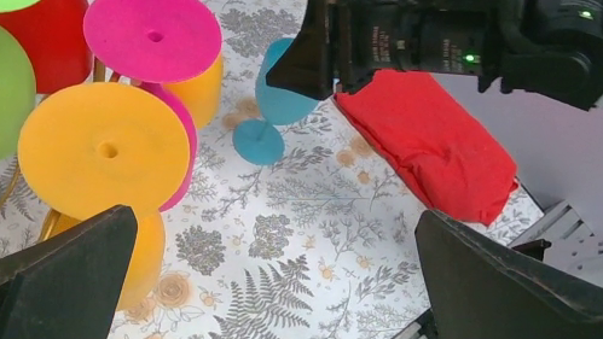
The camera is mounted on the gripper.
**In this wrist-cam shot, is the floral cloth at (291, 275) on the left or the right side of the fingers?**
Right

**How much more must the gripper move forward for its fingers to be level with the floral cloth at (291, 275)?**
Approximately 18.1 cm

